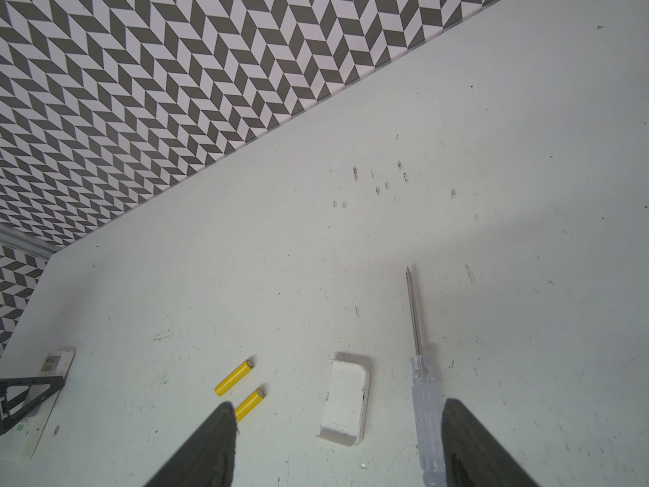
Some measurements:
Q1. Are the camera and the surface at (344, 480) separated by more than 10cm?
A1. yes

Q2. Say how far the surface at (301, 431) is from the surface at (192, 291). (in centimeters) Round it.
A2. about 24cm

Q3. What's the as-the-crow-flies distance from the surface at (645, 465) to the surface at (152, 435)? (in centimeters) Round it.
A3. about 40cm

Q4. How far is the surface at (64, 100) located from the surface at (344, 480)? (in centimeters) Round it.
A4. about 60cm

